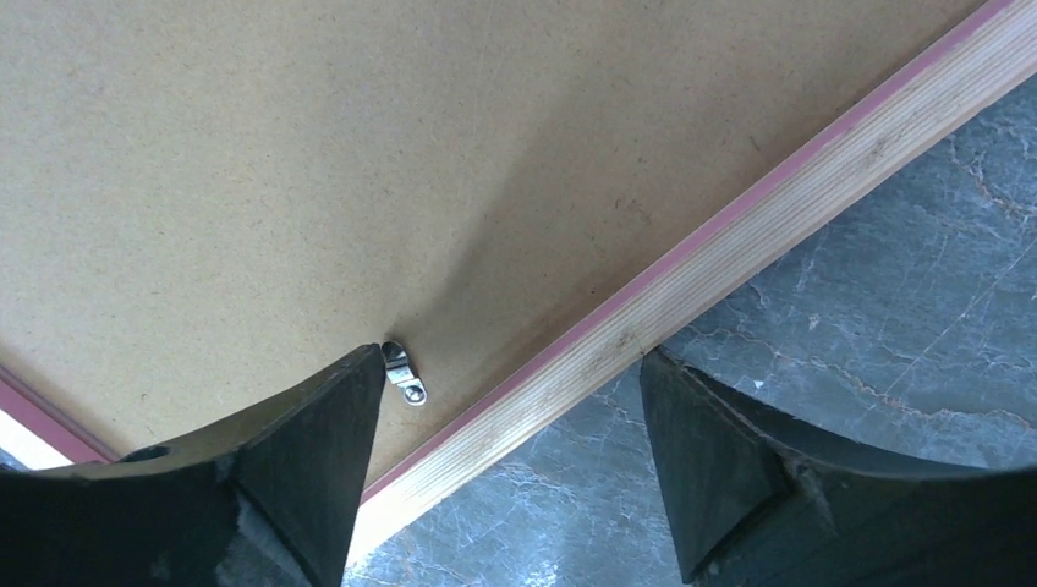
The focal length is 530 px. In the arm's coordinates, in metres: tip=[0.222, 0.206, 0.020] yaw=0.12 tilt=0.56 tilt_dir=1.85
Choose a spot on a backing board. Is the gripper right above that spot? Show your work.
Backing board: at (306, 160)
Spot straight below the gripper: (512, 345)
Offset right in the picture ≈ -0.054 m
Offset up in the picture ≈ 0.053 m
Picture right, in the arm's axes = (cos(yaw), sin(yaw)) = (cos(0.12), sin(0.12)) = (0.993, 0.120)
Picture up, in the arm's axes = (-sin(yaw), cos(yaw)) = (-0.120, 0.993)
Move = offset right * picture right + offset up * picture up = -0.054 * (0.993, 0.120) + 0.053 * (-0.120, 0.993) = (-0.060, 0.046) m
Target = tip + move = (0.222, 0.206) + (-0.060, 0.046) = (0.162, 0.252) m
Distance to move = sqrt((-0.060)^2 + 0.046^2) = 0.076 m
Lined up (within 0.02 m)? 0.076 >= 0.02, so no
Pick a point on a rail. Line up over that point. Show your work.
Rail: at (758, 234)
Spot straight below the gripper: (512, 345)
Offset right in the picture ≈ 0.061 m
Offset up in the picture ≈ 0.037 m
Picture right, in the arm's axes = (cos(yaw), sin(yaw)) = (cos(0.12), sin(0.12)) = (0.993, 0.120)
Picture up, in the arm's axes = (-sin(yaw), cos(yaw)) = (-0.120, 0.993)
Move = offset right * picture right + offset up * picture up = 0.061 * (0.993, 0.120) + 0.037 * (-0.120, 0.993) = (0.056, 0.044) m
Target = tip + move = (0.222, 0.206) + (0.056, 0.044) = (0.278, 0.250) m
Distance to move = sqrt(0.056^2 + 0.044^2) = 0.071 m
Lined up before moving (within 0.02 m)? 0.071 >= 0.02, so no
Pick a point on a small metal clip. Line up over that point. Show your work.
Small metal clip: at (405, 373)
Spot straight below the gripper: (512, 345)
Offset right in the picture ≈ -0.032 m
Offset up in the picture ≈ -0.010 m
Picture right, in the arm's axes = (cos(yaw), sin(yaw)) = (cos(0.12), sin(0.12)) = (0.993, 0.120)
Picture up, in the arm's axes = (-sin(yaw), cos(yaw)) = (-0.120, 0.993)
Move = offset right * picture right + offset up * picture up = -0.032 * (0.993, 0.120) + (-0.010) * (-0.120, 0.993) = (-0.031, -0.014) m
Target = tip + move = (0.222, 0.206) + (-0.031, -0.014) = (0.191, 0.192) m
Distance to move = sqrt((-0.031)^2 + (-0.014)^2) = 0.034 m
Lined up before moving (within 0.02 m)? 0.034 >= 0.02, so no
